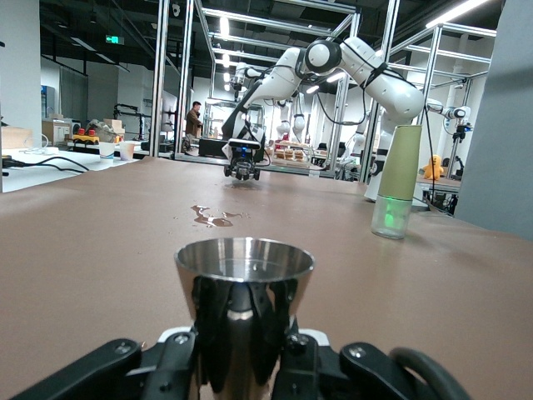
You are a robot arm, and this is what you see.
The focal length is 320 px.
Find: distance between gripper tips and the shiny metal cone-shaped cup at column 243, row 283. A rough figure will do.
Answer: 3 inches away.
